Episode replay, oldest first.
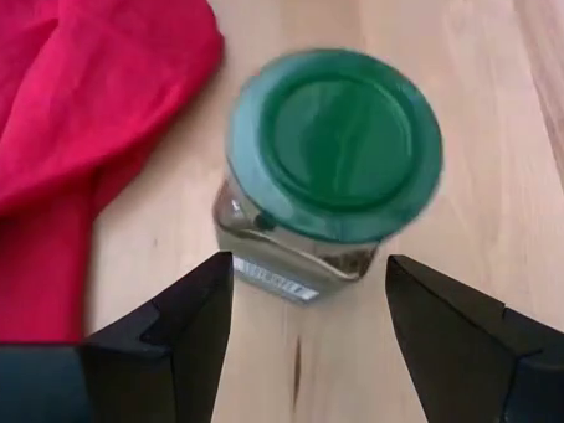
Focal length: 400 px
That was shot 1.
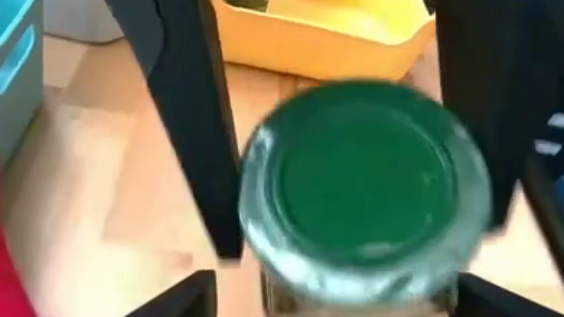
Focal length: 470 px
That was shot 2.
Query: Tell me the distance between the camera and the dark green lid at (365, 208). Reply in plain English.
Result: Around 7.9 cm.
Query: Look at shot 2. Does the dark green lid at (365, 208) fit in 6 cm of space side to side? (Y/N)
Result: Y.
